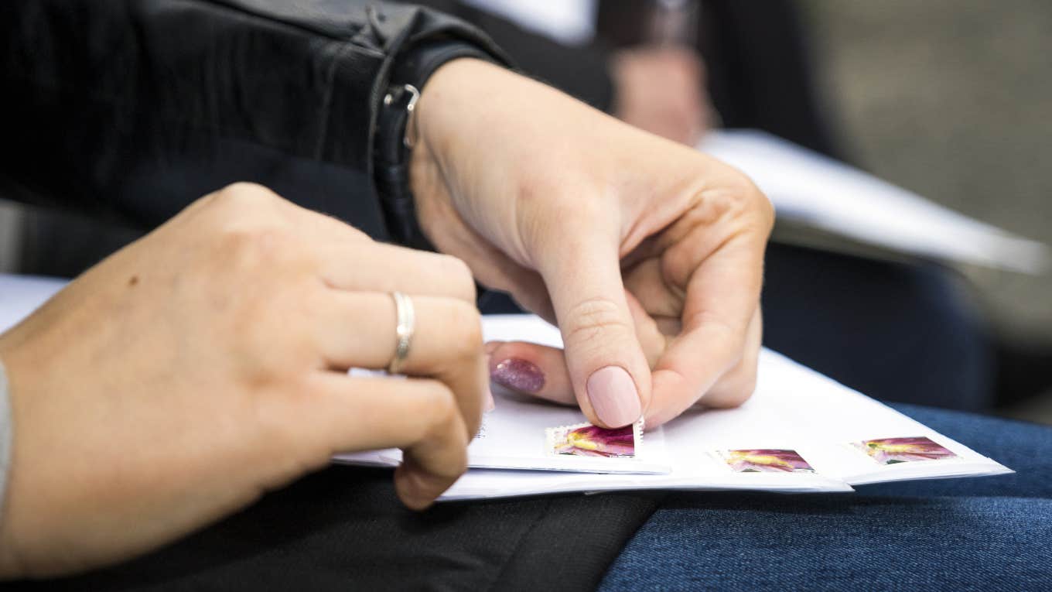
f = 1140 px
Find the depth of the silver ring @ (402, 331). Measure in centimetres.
Roughly 23.8 cm from the viewpoint.
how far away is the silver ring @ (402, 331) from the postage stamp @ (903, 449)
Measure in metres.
I get 0.138 m.
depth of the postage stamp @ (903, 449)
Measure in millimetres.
The postage stamp @ (903, 449) sits about 292 mm away.
